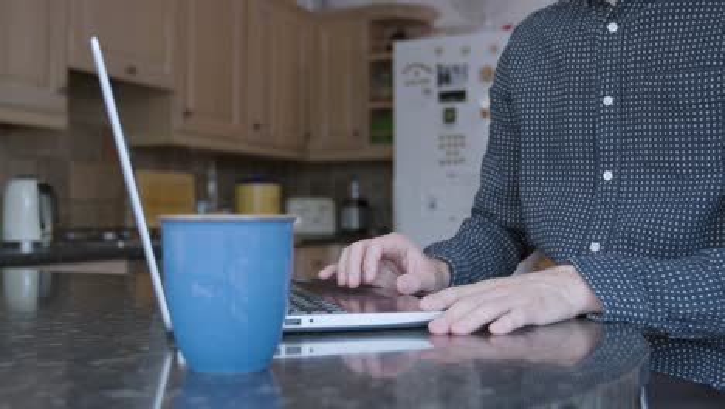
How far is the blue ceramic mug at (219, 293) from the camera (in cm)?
42.1
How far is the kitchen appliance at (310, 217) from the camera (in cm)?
386.5
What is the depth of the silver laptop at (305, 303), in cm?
61.7
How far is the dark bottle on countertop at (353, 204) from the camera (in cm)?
390.0
